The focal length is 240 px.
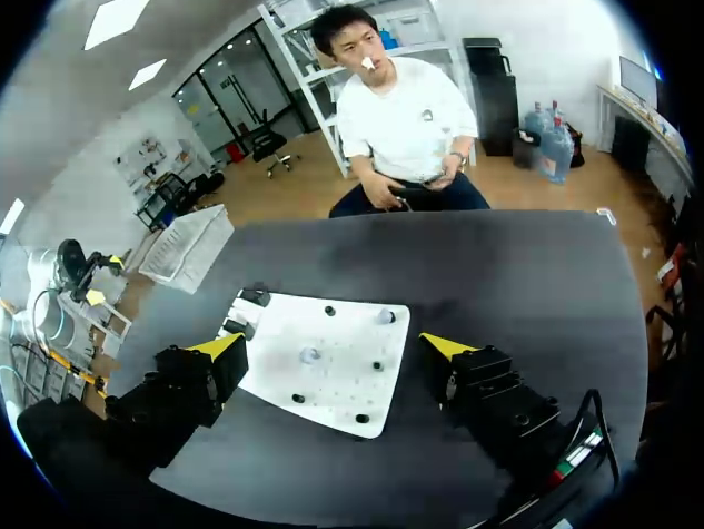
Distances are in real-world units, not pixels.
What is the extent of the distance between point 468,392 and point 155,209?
4.381 m

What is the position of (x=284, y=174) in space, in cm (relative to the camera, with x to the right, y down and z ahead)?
(-81.9, -109.8, 264.1)

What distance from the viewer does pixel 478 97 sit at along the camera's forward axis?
4.172 ft

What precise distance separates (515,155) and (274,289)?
194.6 centimetres

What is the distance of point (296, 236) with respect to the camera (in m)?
0.455

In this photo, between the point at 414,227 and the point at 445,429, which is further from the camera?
the point at 414,227

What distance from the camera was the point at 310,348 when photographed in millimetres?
285

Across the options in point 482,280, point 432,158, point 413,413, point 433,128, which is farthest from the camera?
point 432,158

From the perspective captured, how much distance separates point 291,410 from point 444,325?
0.204 metres

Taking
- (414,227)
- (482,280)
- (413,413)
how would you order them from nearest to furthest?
(413,413)
(482,280)
(414,227)

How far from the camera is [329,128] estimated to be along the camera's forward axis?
1.741 m

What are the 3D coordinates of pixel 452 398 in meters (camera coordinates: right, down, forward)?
(0.039, 0.051, 0.074)

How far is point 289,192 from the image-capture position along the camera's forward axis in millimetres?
2259

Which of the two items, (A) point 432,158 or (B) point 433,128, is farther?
(A) point 432,158

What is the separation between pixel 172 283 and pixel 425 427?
0.575 metres

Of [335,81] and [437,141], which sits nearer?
[437,141]

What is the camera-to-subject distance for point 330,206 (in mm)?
1845

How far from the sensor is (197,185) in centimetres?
316.1

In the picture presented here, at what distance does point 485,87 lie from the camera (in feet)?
3.750

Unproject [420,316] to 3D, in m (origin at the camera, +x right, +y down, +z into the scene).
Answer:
(0.082, 0.062, 0.268)

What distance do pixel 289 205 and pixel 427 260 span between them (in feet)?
6.464

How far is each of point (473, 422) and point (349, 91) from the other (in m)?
0.859

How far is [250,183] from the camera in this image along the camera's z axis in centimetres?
288.3
